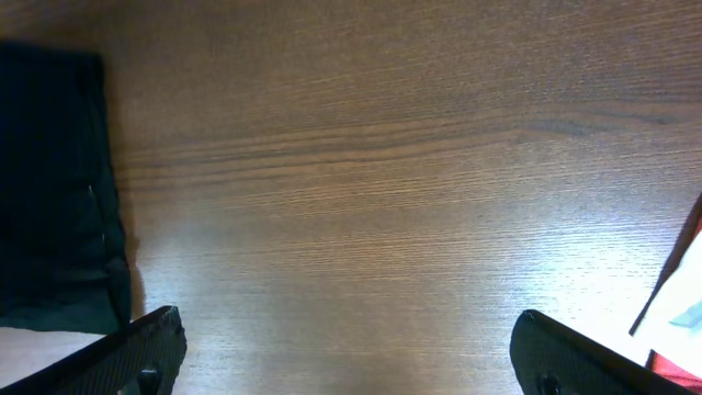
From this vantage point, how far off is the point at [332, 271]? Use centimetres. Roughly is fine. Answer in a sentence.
The distance from the camera to the point at [332, 271] is 32 cm.
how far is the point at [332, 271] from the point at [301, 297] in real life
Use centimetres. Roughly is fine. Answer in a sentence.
The Euclidean distance from the point at [301, 297] to the point at [332, 271] measures 4 cm.
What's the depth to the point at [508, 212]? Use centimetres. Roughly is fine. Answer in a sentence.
The point at [508, 212] appears at a camera distance of 28 cm.
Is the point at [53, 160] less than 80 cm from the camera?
Yes
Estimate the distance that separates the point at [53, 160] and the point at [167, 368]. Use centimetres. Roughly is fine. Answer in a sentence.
The vector from the point at [53, 160] to the point at [167, 368] has a length of 37 cm.
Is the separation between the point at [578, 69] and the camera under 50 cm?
Yes
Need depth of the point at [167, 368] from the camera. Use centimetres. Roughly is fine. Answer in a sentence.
The point at [167, 368] lies at roughly 9 cm from the camera.
